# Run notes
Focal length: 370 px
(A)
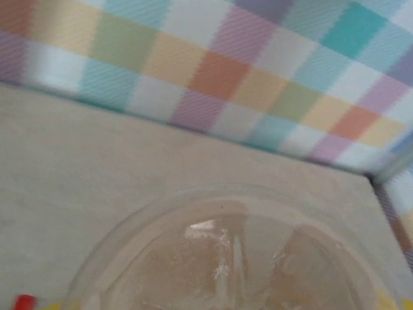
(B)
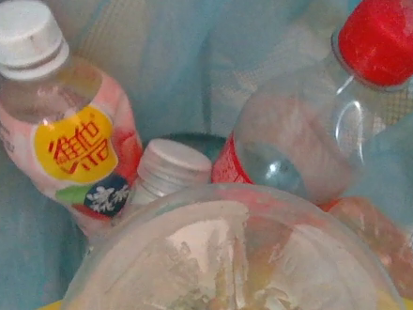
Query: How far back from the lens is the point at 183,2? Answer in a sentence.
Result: From the viewpoint of this photo, the point at 183,2 is 195 millimetres away.
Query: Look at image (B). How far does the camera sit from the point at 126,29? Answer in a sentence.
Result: Measured from the camera, the point at 126,29 is 200 millimetres away.
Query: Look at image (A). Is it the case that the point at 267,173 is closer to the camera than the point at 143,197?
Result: no
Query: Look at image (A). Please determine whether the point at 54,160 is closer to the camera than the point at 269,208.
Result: no
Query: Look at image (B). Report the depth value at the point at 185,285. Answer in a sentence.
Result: From where the picture was taken, the point at 185,285 is about 68 millimetres away.
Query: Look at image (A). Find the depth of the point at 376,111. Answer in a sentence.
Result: The point at 376,111 sits 797 millimetres from the camera.
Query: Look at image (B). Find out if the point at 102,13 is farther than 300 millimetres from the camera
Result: no
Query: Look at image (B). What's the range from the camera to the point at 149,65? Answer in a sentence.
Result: The point at 149,65 has a depth from the camera of 224 millimetres.
